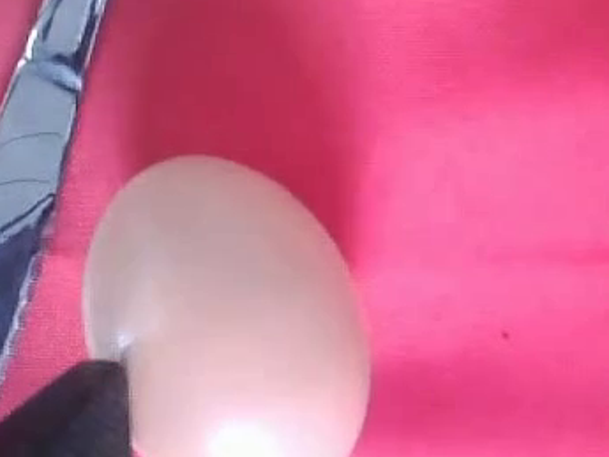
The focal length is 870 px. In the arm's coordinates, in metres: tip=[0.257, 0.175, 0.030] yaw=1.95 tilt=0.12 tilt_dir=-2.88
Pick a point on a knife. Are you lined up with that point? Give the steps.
Knife: at (25, 164)
Spot straight below the gripper: (379, 352)
Gap right in the picture: about -0.061 m
Gap up in the picture: about 0.027 m
Picture right, in the arm's axes = (cos(yaw), sin(yaw)) = (cos(1.95), sin(1.95)) = (-0.370, 0.929)
Picture up, in the arm's axes = (-sin(yaw), cos(yaw)) = (-0.929, -0.370)
Move = gap right * picture right + gap up * picture up = -0.061 * (-0.370, 0.929) + 0.027 * (-0.929, -0.370) = (-0.003, -0.067) m
Target = tip + move = (0.257, 0.175) + (-0.003, -0.067) = (0.254, 0.108) m
Length of the move = sqrt((-0.003)^2 + (-0.067)^2) = 0.067 m
Lined up (within 0.02 m)? 0.067 >= 0.02, so no
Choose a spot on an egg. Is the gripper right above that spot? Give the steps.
Egg: at (226, 334)
Spot straight below the gripper: (379, 352)
Gap right in the picture: about -0.022 m
Gap up in the picture: about 0.009 m
Picture right, in the arm's axes = (cos(yaw), sin(yaw)) = (cos(1.95), sin(1.95)) = (-0.370, 0.929)
Picture up, in the arm's axes = (-sin(yaw), cos(yaw)) = (-0.929, -0.370)
Move = gap right * picture right + gap up * picture up = -0.022 * (-0.370, 0.929) + 0.009 * (-0.929, -0.370) = (0.000, -0.024) m
Target = tip + move = (0.257, 0.175) + (0.000, -0.024) = (0.257, 0.151) m
Length of the move = sqrt(0.000^2 + (-0.024)^2) = 0.024 m
Lined up (within 0.02 m)? 0.024 >= 0.02, so no
